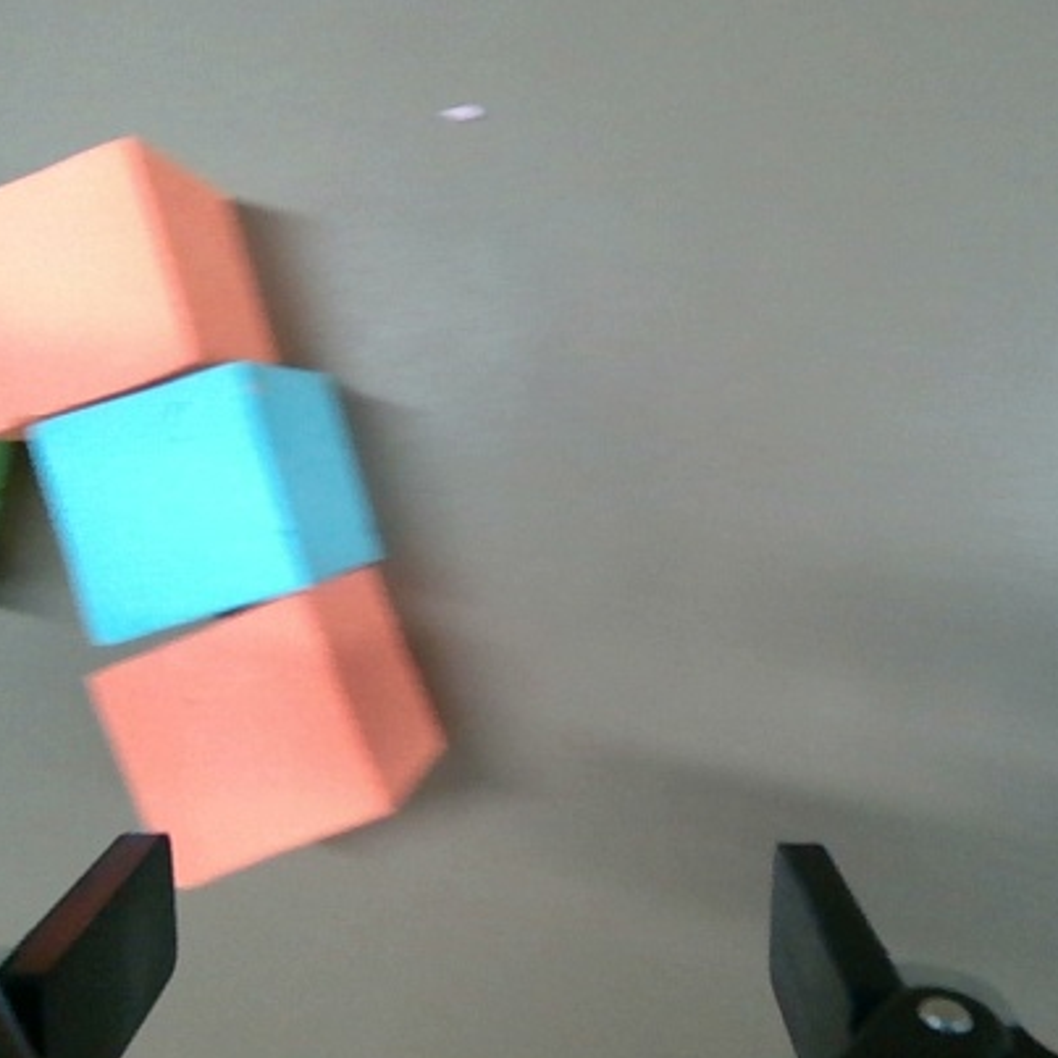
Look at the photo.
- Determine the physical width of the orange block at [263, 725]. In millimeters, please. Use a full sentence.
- A gripper closing on the orange block at [263, 725] needs an opening of about 60 mm.
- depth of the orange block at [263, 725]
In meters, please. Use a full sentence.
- The z-distance from the camera to the orange block at [263, 725] is 0.254 m.
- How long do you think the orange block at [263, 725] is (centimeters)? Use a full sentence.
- Based on the photo, the length of the orange block at [263, 725] is estimated at 8.4 cm.
